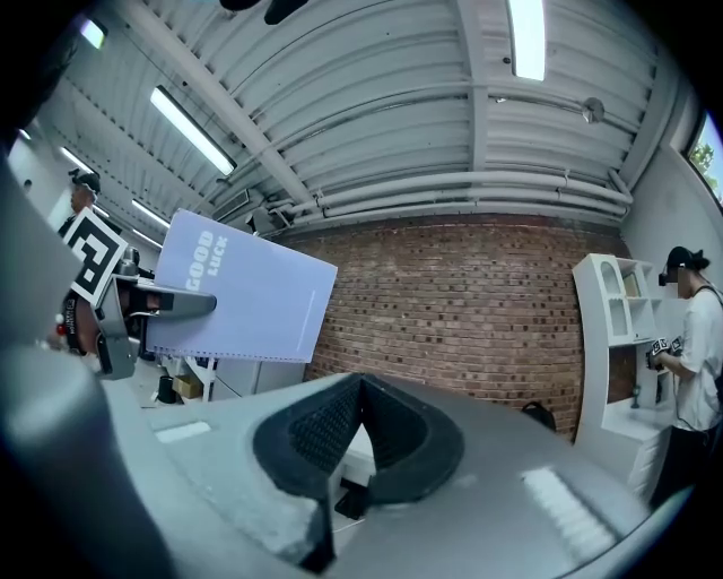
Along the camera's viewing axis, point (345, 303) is one hundred fifty-eight centimetres out.
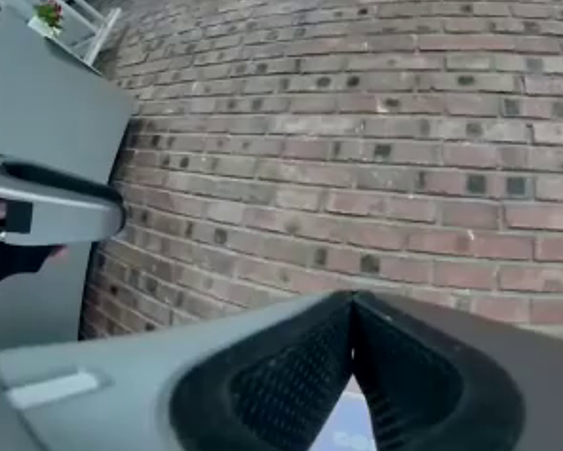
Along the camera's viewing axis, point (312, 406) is nine centimetres out.
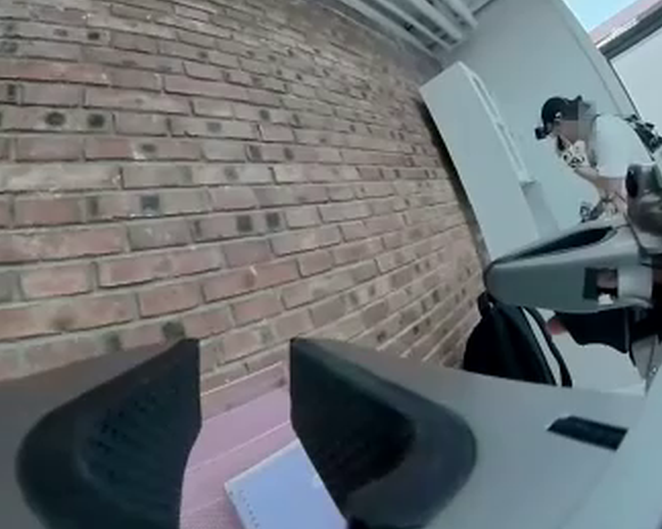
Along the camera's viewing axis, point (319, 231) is eighty centimetres out.
